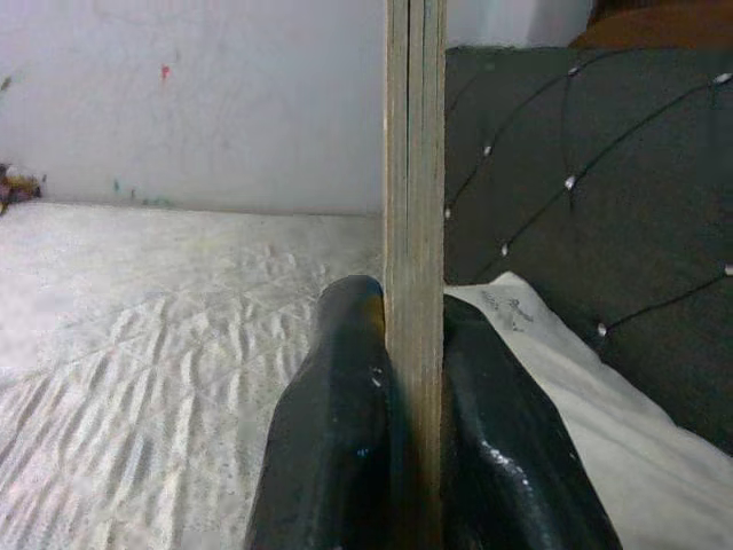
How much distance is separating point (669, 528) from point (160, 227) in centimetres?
124.8

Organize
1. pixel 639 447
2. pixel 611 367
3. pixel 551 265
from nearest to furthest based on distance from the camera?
pixel 639 447 → pixel 611 367 → pixel 551 265

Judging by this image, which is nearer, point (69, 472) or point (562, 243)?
point (69, 472)

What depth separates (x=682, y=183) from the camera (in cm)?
58.4

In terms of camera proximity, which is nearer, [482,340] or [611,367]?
[482,340]

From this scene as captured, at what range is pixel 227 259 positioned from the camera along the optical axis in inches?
45.04

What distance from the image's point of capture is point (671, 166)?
60.0 centimetres

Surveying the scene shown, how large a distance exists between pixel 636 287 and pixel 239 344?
2.113 feet

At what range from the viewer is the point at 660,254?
607mm

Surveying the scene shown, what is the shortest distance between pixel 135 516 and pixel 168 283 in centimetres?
56.4

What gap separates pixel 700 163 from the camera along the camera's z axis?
568 mm

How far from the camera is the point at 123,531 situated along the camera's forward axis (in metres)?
0.507

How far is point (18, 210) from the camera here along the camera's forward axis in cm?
124.4

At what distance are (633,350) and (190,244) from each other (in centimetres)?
101.0

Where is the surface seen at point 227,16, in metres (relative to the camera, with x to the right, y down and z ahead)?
(-0.382, -0.690, 1.257)

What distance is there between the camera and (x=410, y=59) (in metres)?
0.074

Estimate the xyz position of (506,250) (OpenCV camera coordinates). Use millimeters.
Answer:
(273, -44, 927)

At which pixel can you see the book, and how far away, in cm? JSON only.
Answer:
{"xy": [415, 228], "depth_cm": 7.2}
